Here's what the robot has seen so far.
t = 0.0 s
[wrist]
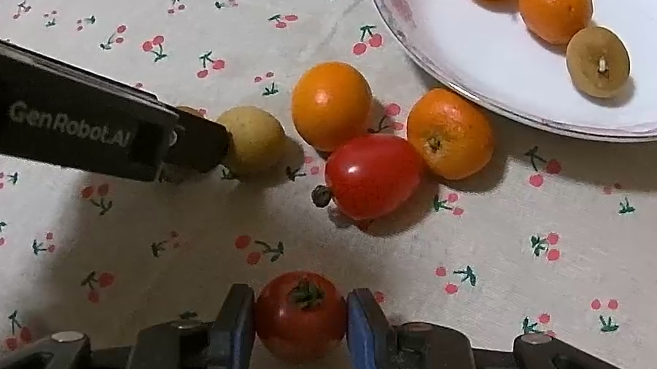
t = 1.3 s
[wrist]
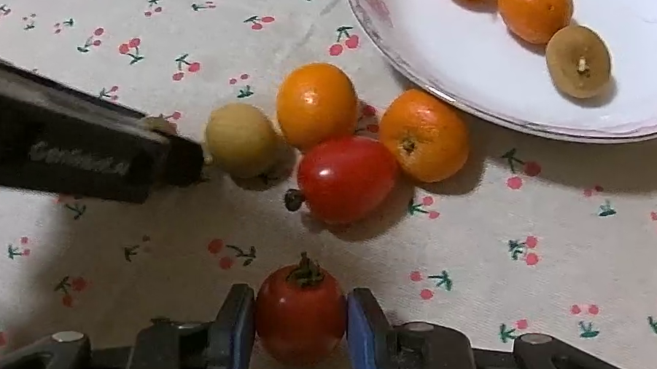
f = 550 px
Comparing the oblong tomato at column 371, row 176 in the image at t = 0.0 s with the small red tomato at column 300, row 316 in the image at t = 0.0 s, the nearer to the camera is the small red tomato.
